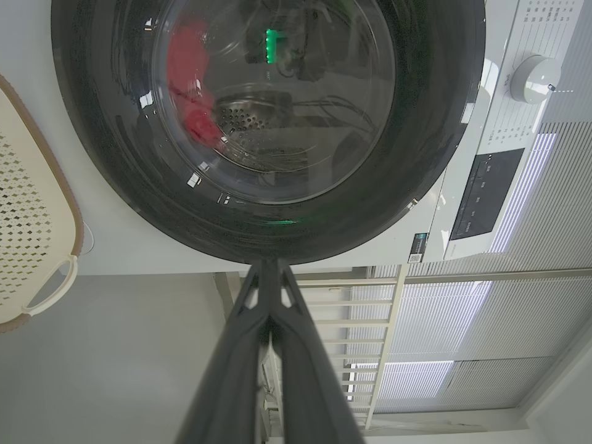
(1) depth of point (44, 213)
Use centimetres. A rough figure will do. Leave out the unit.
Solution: 43
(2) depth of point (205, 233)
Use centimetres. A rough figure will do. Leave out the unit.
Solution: 44
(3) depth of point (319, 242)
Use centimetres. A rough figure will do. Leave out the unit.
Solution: 45
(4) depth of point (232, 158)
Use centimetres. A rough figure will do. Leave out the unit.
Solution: 46
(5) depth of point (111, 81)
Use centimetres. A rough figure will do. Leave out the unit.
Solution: 33
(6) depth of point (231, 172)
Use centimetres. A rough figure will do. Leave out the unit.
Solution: 45
